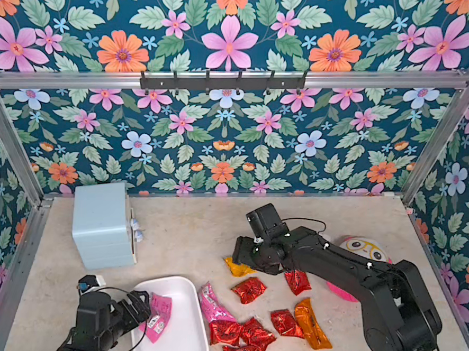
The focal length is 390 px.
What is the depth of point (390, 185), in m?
1.25
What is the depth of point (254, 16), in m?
0.85
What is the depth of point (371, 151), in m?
1.14
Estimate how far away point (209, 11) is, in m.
0.84
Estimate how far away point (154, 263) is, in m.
1.07
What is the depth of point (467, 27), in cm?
86.7
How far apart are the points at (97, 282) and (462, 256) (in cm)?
92.8
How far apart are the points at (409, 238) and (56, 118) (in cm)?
105.5
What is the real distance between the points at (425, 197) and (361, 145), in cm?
26.7
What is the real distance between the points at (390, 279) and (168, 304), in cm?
54.7
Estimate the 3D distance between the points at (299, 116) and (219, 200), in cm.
34.3
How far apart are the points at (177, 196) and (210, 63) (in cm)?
44.2
